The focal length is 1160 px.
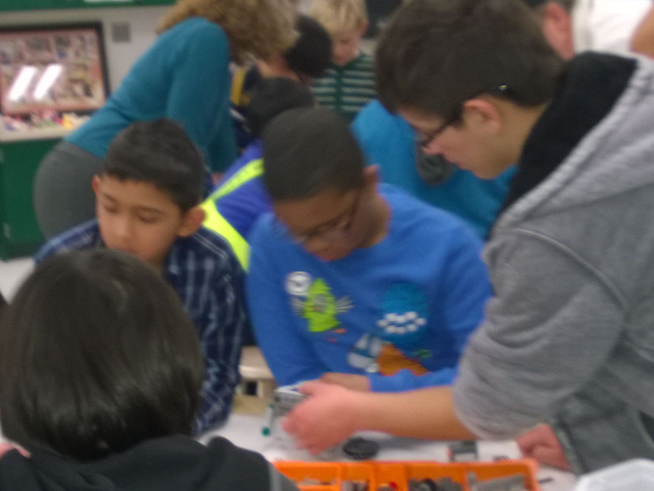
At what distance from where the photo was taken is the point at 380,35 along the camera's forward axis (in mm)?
1557

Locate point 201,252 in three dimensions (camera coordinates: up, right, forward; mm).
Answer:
(-14, -255, 2340)

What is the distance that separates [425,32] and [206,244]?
982mm

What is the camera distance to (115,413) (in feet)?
3.64

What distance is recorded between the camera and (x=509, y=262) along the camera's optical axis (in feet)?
4.55

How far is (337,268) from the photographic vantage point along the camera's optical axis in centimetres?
218

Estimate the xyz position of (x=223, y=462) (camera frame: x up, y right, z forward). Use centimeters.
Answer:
(-21, -10, 108)

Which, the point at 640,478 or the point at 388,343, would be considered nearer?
the point at 640,478

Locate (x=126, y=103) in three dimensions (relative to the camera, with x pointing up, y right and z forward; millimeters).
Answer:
(445, -632, 3630)

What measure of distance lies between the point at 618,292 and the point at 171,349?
0.53 meters

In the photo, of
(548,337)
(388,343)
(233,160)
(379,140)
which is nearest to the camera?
(548,337)

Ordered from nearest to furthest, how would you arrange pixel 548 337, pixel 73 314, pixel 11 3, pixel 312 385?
pixel 73 314
pixel 548 337
pixel 312 385
pixel 11 3

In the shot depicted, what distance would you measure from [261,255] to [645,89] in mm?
1035

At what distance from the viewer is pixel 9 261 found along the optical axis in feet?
21.1

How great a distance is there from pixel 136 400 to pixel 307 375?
111 cm

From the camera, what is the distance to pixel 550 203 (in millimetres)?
1332

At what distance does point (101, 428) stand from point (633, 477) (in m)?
0.67

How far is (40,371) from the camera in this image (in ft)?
3.66

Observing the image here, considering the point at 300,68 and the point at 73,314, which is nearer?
the point at 73,314

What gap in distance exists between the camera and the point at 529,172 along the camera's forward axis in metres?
1.38

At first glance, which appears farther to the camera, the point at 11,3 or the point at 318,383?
the point at 11,3

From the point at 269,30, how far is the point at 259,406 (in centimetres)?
184

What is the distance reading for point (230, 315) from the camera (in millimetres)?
2291
